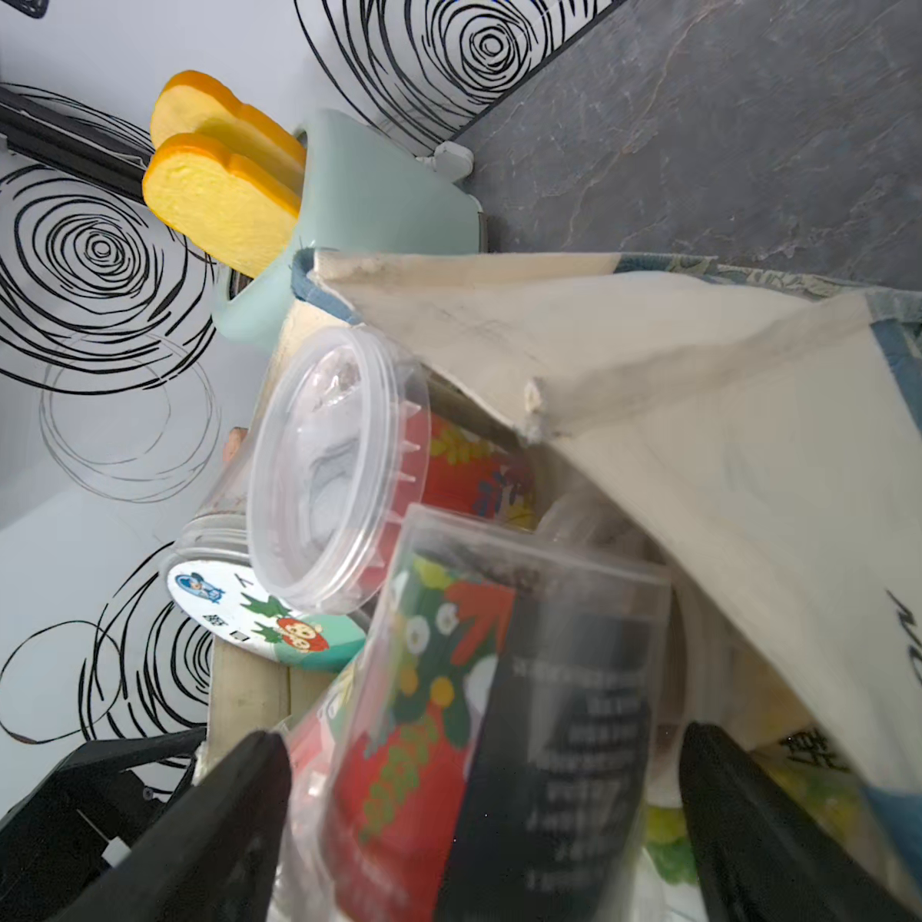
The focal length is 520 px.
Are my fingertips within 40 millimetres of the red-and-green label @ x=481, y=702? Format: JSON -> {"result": true}
